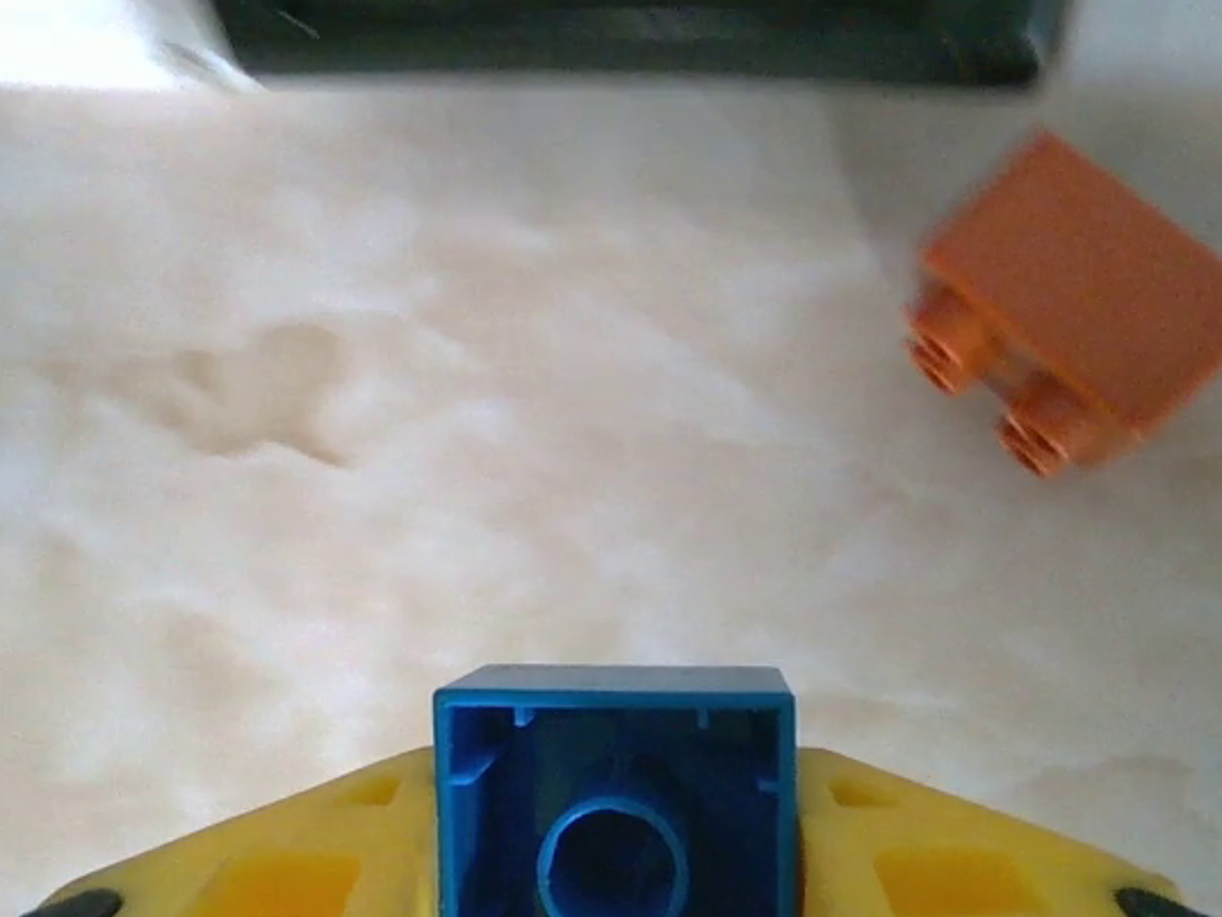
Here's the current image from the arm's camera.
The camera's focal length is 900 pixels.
Since the small blue plastic brick located at [616, 801] won't move, the orange lego located at [1068, 299] must go to the left in the image to meet it.
Vertical direction of the small blue plastic brick located at [616, 801] from the orange lego located at [1068, 299] in the frame: down
